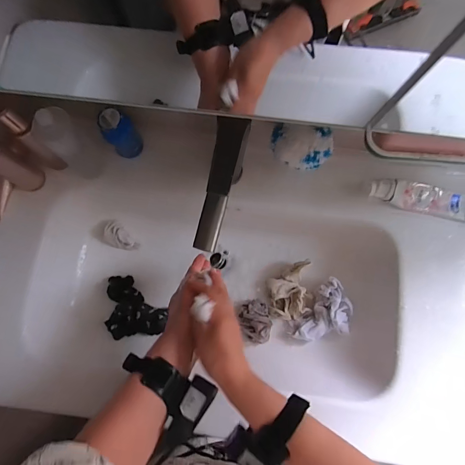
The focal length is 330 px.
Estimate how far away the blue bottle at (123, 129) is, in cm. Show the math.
Edge pixels: (103, 109), (136, 157)
Actual size: about 9.4 cm
Size in the image = sqrt((136 - 103)^2 + (157 - 109)^2) = 58 px
Depth = focal length * actual size / size in the image = 330 * 9.4 / 58 = 53.5 cm
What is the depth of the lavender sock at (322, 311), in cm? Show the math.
Edge pixels: (338, 280), (295, 339)
Actual size: about 13.4 cm
Size in the image = sqrt((338 - 295)^2 + (339 - 280)^2) = 73 px
Depth = focal length * actual size / size in the image = 330 * 13.4 / 73 = 60.6 cm
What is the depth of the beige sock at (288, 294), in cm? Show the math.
Edge pixels: (295, 263), (295, 320)
Actual size: about 10.9 cm
Size in the image = 320 - 263 = 57 px
Depth = focal length * actual size / size in the image = 330 * 10.9 / 57 = 63.1 cm
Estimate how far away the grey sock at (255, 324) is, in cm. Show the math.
Edge pixels: (255, 299), (255, 344)
Actual size: about 8.2 cm
Size in the image = 344 - 299 = 45 px
Depth = focal length * actual size / size in the image = 330 * 8.2 / 45 = 60.1 cm
